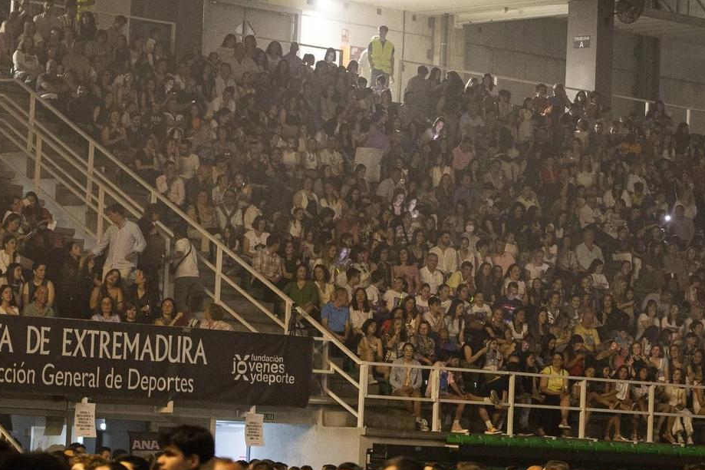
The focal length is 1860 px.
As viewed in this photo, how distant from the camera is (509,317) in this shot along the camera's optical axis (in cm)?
2552

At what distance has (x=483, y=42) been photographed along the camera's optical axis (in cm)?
3884

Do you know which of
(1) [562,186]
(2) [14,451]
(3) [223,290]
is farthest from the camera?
(1) [562,186]

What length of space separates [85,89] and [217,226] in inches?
116

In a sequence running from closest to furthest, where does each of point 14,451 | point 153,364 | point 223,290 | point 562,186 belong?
1. point 14,451
2. point 153,364
3. point 223,290
4. point 562,186

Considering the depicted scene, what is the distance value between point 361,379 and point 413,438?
98cm

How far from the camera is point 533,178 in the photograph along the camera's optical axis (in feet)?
98.5

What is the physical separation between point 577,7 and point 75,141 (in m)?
12.4

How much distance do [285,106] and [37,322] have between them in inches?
384

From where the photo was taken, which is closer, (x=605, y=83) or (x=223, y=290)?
(x=223, y=290)

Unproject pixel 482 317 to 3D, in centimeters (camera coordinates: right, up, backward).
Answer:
(174, -110, -2478)

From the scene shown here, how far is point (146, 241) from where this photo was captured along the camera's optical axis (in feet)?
75.2

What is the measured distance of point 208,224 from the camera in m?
24.6

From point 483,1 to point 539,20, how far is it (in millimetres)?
5075

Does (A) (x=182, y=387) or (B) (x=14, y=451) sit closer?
(B) (x=14, y=451)

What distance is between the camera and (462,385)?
2362 cm

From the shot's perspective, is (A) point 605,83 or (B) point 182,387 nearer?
(B) point 182,387

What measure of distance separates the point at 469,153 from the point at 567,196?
5.63 ft

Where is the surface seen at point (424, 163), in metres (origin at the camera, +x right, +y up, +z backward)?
(1.12, 1.11, -28.83)

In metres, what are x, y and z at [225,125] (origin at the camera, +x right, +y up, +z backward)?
(-1.81, 1.56, -26.69)

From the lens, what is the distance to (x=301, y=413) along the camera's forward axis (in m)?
22.1

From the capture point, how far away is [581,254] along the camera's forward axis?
28499 millimetres

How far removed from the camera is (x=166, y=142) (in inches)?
1016
